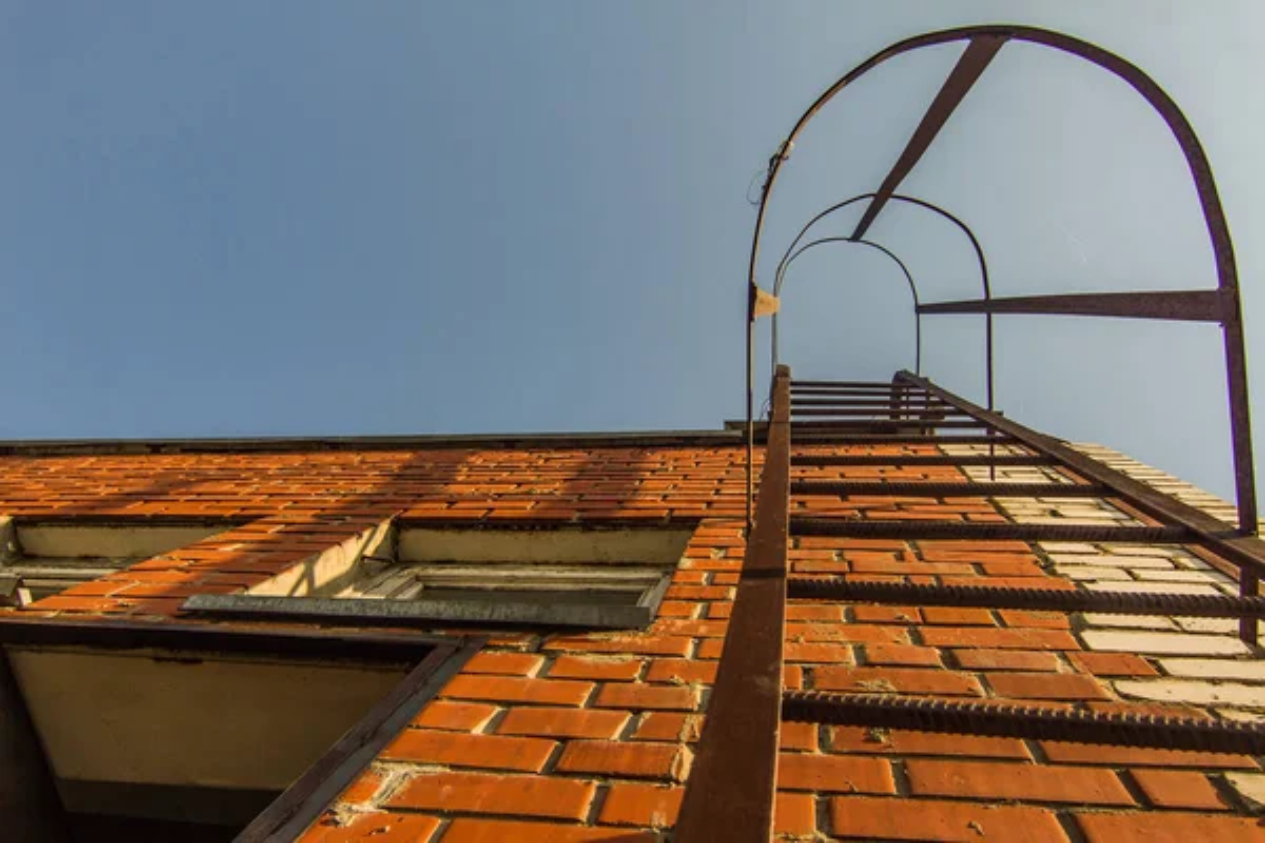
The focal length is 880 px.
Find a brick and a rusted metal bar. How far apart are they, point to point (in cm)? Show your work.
Brick: at (1015, 782), depth ≈ 101.8 cm
Rusted metal bar: at (1023, 599), depth ≈ 93.2 cm
Difference in the image plane ≈ 23.2 cm
Depth difference = 101.8 − 93.2 = 8.6 cm
Total distance = √(difference in the image plane² + depth difference²) = √(23.2² + 8.6²) = 24.7 cm
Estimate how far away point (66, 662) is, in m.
1.49
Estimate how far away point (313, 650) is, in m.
1.38
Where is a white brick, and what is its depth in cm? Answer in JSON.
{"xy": [1164, 643], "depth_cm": 132.1}
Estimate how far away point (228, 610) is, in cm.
154.8
